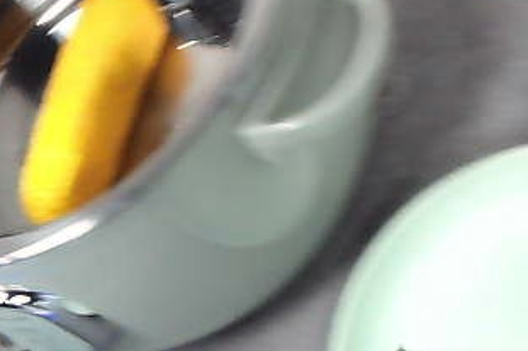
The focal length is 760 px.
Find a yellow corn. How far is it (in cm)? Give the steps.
Position in the image: (92, 97)
Edge pixels: (47, 87), (134, 125)
Size in pixels = sqrt((134 - 47)^2 + (125 - 87)^2) = 95 px
Physical size: about 4.5 cm
Depth = focal length * physical size / size in pixels = 760 * 4.5 / 95 = 36.0 cm
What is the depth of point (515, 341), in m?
0.309
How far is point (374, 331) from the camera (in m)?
0.324
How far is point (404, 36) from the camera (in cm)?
39.2
